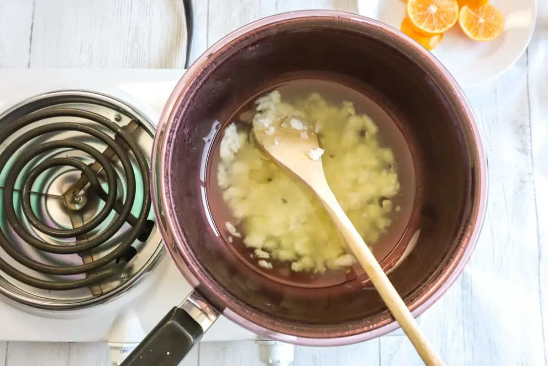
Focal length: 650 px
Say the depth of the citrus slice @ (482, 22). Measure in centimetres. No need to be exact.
The depth is 60 centimetres.
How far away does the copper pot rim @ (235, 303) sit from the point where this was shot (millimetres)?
Somewhere near 387 millimetres.
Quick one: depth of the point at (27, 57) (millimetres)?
Close to 575 millimetres.
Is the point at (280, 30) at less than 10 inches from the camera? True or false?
False.
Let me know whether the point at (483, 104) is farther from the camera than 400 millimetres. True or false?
True.
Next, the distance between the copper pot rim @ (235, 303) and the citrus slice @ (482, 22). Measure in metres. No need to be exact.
Straight line: 0.38 metres.
